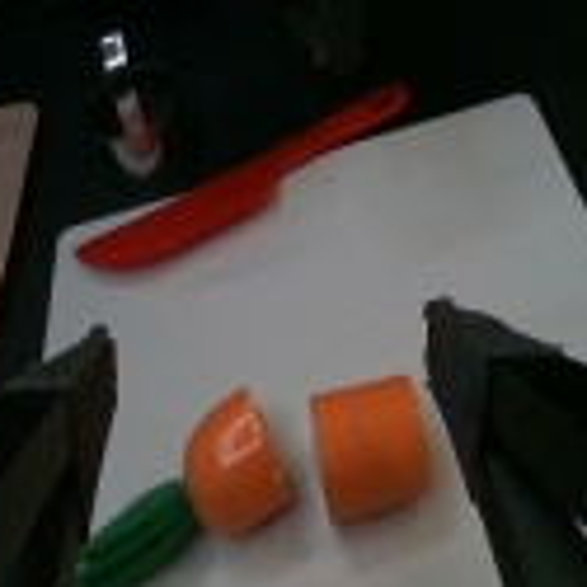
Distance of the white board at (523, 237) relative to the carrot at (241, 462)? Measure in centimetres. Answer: 17.5 cm
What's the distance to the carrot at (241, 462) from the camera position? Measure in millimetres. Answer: 286 mm
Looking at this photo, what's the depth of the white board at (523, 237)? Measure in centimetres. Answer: 37.5 cm
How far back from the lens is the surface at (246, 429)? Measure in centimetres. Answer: 28.8 cm
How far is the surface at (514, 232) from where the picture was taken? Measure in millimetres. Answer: 376 mm
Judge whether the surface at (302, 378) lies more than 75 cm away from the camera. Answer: No
